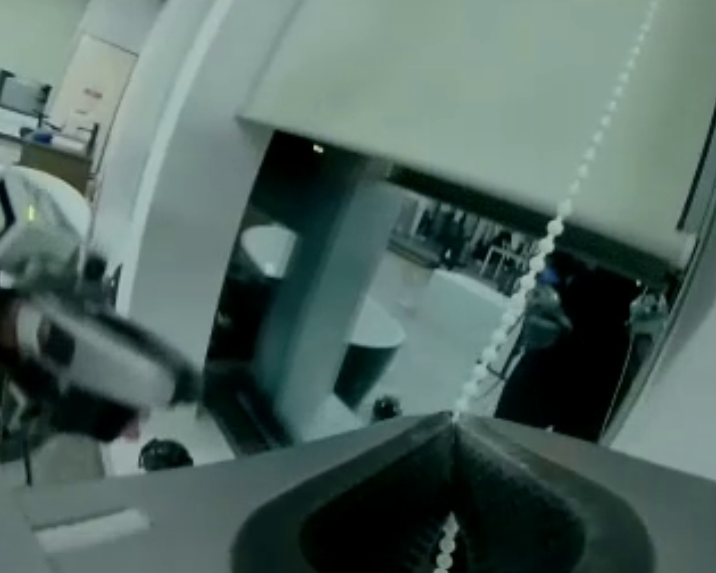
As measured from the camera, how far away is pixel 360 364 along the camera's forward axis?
1.552 metres

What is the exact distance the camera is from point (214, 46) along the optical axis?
0.535 m

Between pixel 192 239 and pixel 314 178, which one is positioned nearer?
pixel 192 239

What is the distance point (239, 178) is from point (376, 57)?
411 mm

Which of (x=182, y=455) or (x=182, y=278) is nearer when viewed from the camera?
(x=182, y=455)

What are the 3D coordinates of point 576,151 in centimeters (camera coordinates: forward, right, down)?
(21.5, 16.7, -10.7)

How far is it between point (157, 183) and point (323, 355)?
0.657m

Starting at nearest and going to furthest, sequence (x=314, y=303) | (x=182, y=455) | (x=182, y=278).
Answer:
(x=182, y=455) < (x=182, y=278) < (x=314, y=303)

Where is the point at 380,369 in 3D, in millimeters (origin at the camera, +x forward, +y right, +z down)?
(1603, 97, 388)

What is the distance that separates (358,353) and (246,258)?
0.812 meters

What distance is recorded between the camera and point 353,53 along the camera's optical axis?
40.8 centimetres

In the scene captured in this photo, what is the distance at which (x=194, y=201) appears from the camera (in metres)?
0.658

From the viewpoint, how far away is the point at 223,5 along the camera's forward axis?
0.520 m

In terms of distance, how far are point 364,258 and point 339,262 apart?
0.268 ft

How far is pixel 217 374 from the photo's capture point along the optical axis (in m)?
1.090

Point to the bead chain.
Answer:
(585, 158)

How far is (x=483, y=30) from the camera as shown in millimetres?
264

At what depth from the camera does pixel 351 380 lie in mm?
1568
